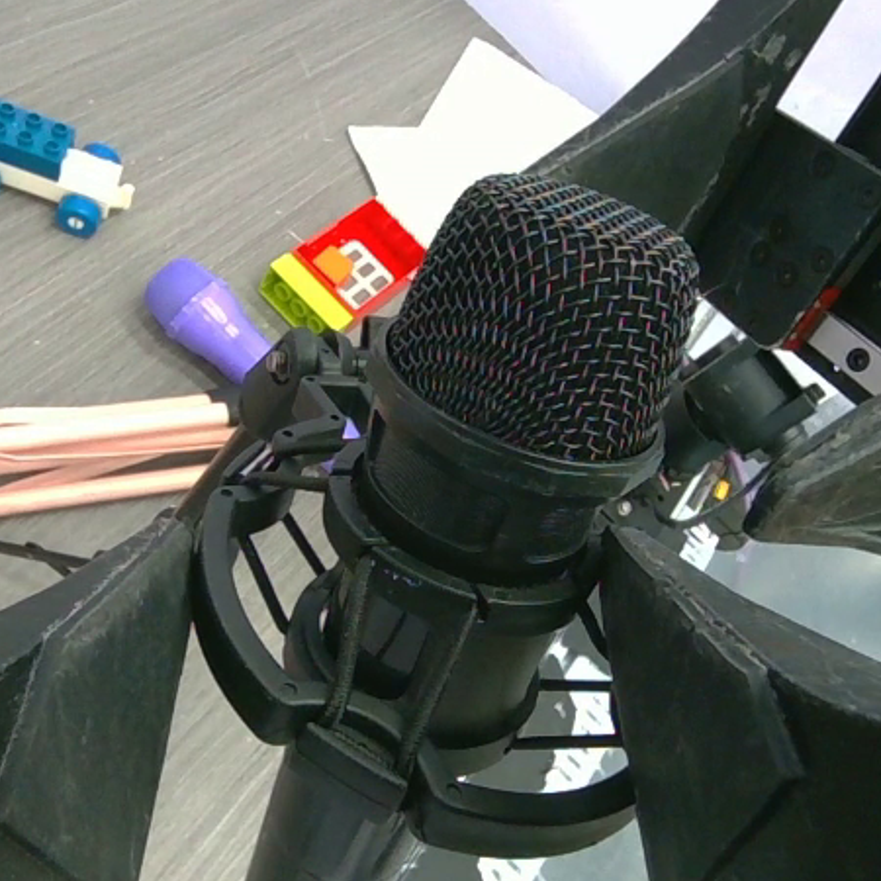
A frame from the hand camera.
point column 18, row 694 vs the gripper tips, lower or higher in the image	lower
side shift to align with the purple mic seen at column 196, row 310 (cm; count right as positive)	-12.6
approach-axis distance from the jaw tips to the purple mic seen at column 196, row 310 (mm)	307
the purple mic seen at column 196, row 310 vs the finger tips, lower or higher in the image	higher
